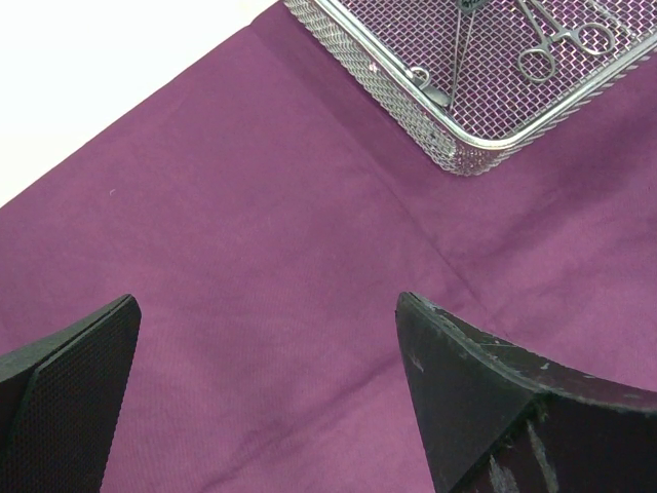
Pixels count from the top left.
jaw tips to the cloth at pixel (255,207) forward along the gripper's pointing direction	0.168 m.
